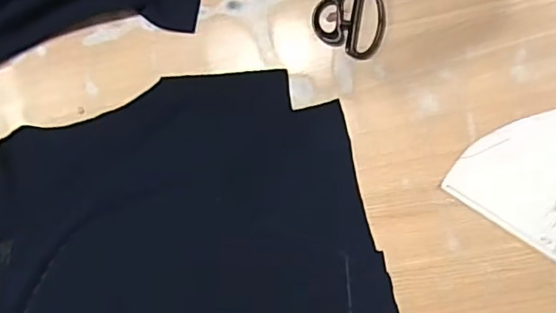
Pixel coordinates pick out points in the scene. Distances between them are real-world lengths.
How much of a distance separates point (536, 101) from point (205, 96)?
361mm

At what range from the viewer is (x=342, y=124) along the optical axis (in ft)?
1.996

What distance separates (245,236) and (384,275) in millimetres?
160

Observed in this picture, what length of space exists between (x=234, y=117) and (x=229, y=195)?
8.7 centimetres

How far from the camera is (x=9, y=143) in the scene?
2.203ft

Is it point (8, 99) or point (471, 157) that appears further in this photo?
point (8, 99)

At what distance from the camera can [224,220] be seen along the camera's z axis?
25.01 inches

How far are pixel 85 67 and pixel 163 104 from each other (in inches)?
3.81

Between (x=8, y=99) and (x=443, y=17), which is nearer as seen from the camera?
(x=443, y=17)

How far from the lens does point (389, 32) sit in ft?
1.959

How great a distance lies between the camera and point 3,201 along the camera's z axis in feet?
2.225

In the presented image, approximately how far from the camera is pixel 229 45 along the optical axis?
2.062 feet

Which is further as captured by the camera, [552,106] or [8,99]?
[8,99]

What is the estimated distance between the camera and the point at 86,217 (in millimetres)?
668

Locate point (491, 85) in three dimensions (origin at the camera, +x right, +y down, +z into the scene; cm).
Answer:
(23.0, -7.6, 57.7)

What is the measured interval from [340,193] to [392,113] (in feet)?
0.342

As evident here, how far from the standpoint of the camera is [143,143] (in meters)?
0.649

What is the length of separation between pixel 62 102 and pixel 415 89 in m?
0.393

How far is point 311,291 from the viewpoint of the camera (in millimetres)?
611

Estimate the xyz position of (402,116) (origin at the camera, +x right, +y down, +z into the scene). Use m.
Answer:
(0.137, -0.043, 0.593)

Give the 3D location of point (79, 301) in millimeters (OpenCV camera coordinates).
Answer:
(-219, 163, 663)
